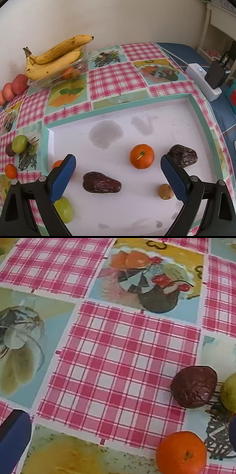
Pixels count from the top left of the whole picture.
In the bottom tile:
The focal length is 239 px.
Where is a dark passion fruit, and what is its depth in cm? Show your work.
Position in the image: (193, 387)
Opposite edges: (193, 365), (193, 408)
Span in the image = 408 - 365 = 43 px
True span ≈ 3.2 cm
Depth = focal length * true span / span in the image = 239 * 3.2 / 43 = 17.8 cm
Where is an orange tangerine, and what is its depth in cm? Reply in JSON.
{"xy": [181, 456], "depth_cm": 14.0}
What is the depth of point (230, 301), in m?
0.230
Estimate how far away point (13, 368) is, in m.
0.192
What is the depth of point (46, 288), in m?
0.231
